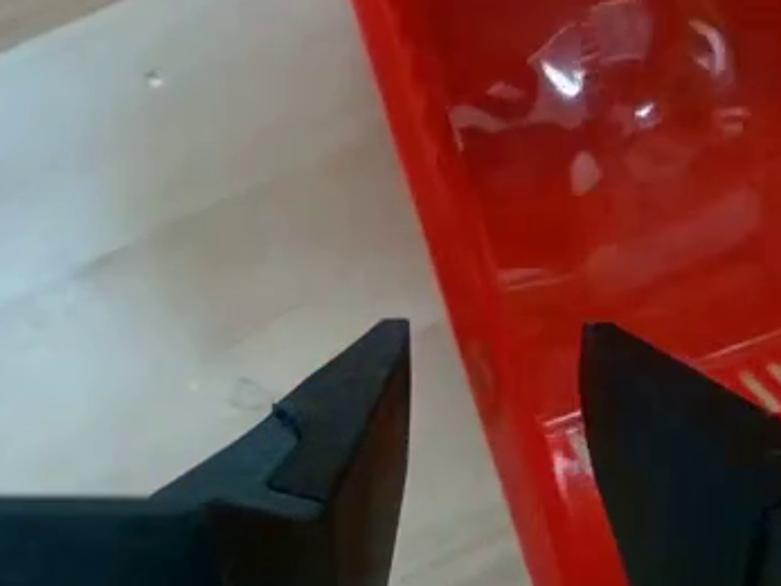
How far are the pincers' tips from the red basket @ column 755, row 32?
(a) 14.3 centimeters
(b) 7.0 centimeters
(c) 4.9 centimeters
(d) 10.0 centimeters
(d)
